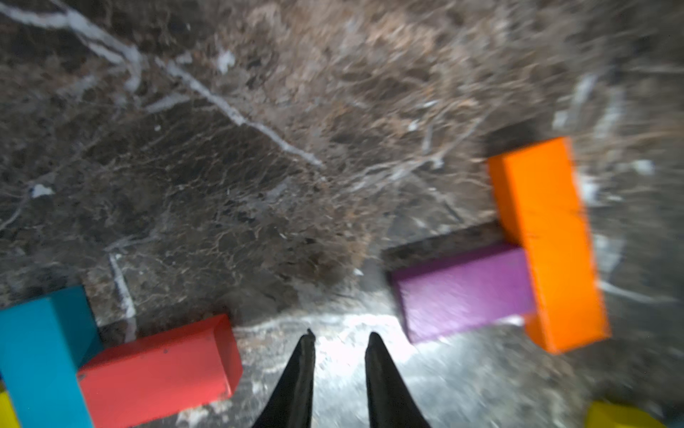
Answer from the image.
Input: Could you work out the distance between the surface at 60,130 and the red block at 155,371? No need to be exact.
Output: 11 centimeters
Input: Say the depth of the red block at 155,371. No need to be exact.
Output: 10 centimeters
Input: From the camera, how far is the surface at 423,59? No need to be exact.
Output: 11 centimeters
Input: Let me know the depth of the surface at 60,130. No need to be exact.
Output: 11 centimeters
